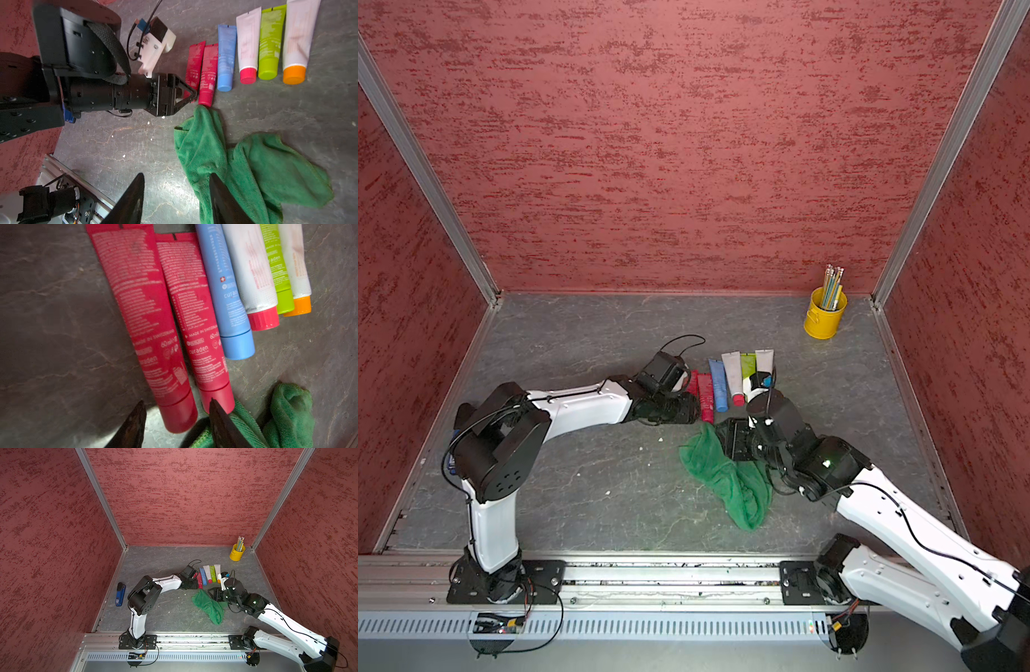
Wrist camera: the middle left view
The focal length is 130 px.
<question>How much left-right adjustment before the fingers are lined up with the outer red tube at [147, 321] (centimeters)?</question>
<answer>Left by 2.0 centimeters</answer>
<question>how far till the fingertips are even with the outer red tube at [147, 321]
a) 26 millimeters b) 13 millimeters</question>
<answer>b)</answer>
